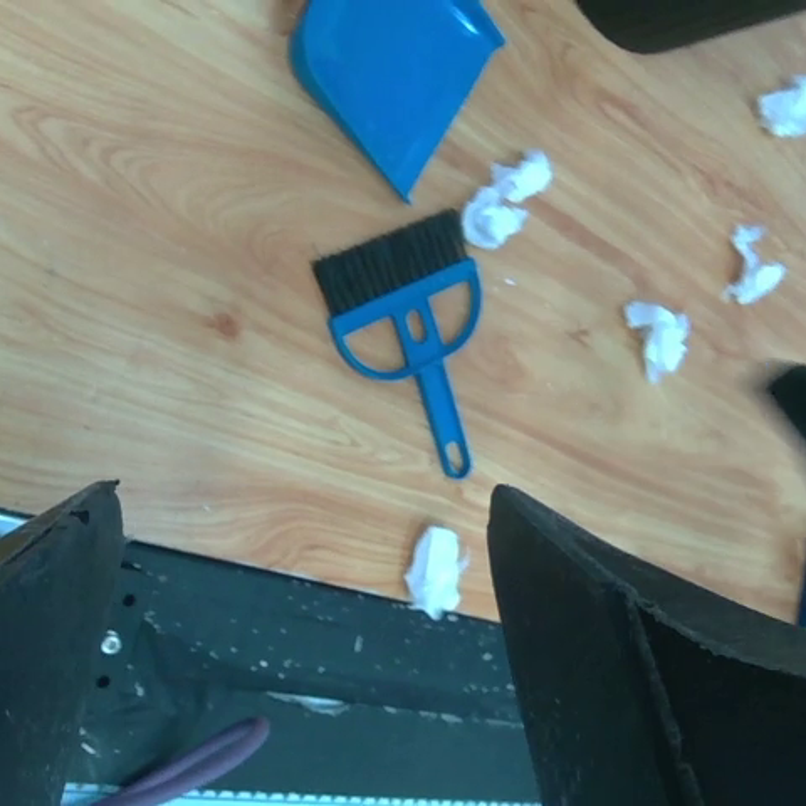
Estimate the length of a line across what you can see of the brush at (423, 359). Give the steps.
Real size ≈ 15.8 cm
Opposite edges: (382, 235), (463, 477)
Size in the image = √((463 - 382)² + (477 - 235)²) = 255 px
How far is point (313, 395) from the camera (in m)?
0.401
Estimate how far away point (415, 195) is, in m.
0.424
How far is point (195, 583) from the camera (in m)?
0.373
